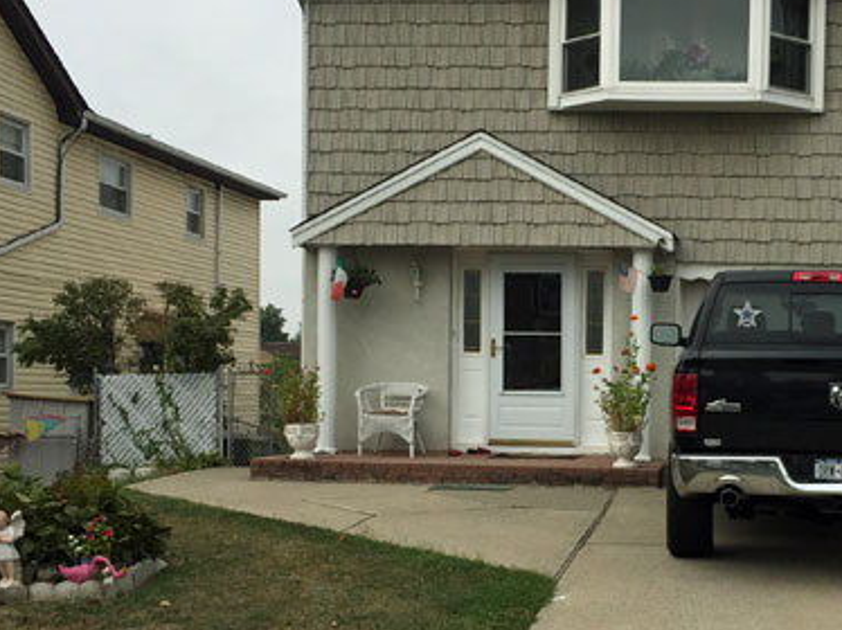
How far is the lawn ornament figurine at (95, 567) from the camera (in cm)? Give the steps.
Edge pixels: (59, 576), (123, 571)
Physical span ~ 32.5 cm
Span in pixels = sqrt((123 - 59)**2 + (576 - 571)**2) = 64 px
Focal length ~ 1220 px
Depth = focal length * physical span / span in pixels = 1220 * 32.5 / 64 = 619.5 cm
